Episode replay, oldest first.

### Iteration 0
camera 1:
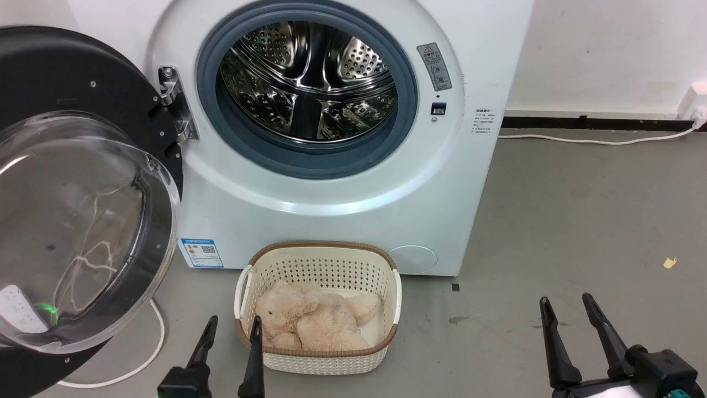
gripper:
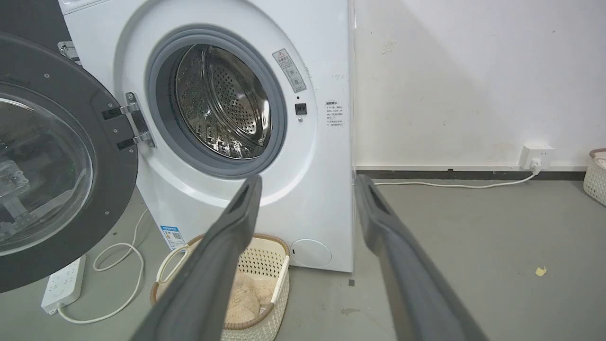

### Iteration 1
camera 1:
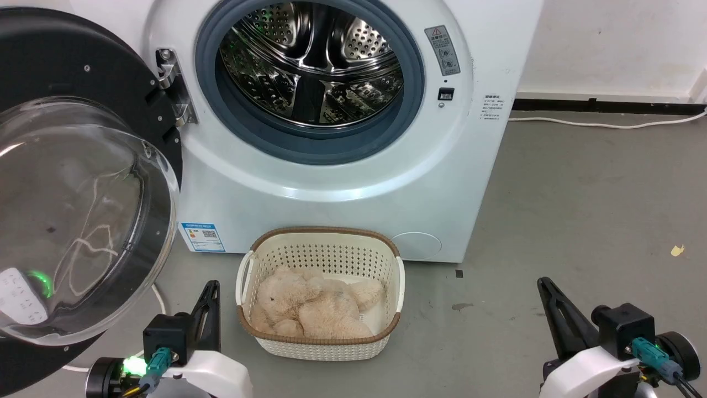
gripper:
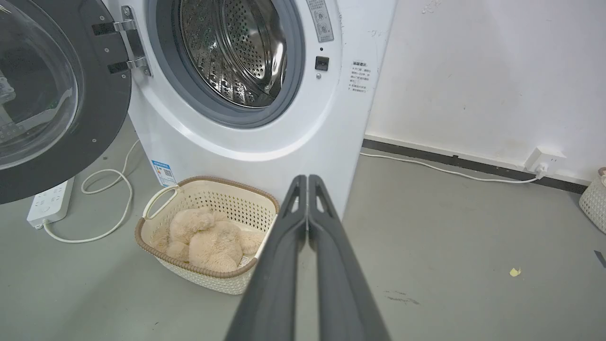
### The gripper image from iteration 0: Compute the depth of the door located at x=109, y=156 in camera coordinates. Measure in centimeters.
I'd say 51 centimeters.

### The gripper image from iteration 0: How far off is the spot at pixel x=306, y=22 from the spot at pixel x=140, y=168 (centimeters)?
Looks like 57 centimeters.

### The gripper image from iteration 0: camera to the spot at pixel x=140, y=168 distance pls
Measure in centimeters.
It's 63 centimeters away.

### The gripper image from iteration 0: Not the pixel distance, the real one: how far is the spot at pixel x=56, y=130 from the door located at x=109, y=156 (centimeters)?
Close to 11 centimeters.

